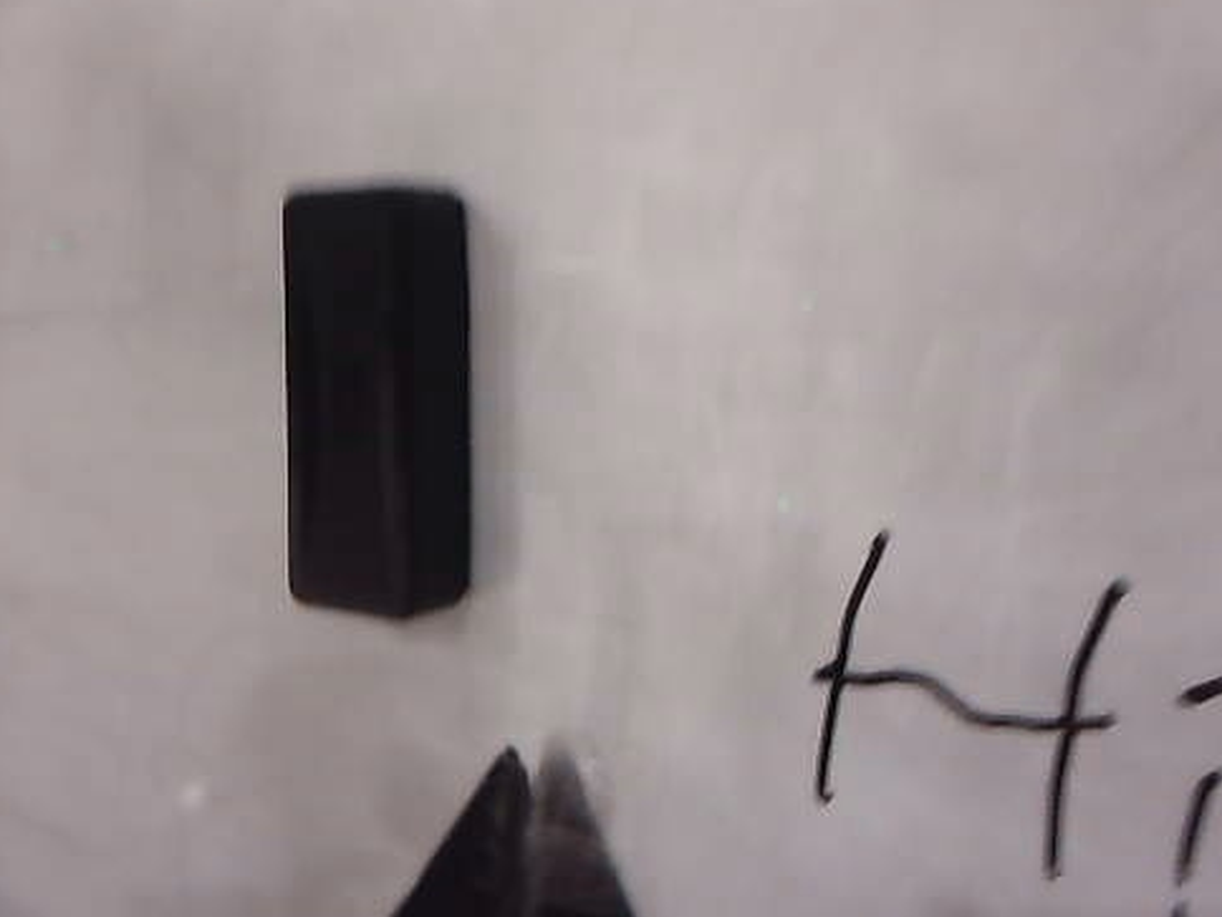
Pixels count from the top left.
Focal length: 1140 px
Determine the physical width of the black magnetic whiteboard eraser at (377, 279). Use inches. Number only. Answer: 2.1
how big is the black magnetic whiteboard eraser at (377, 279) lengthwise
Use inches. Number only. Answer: 4.7
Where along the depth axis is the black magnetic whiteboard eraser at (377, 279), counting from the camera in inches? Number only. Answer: 12.5
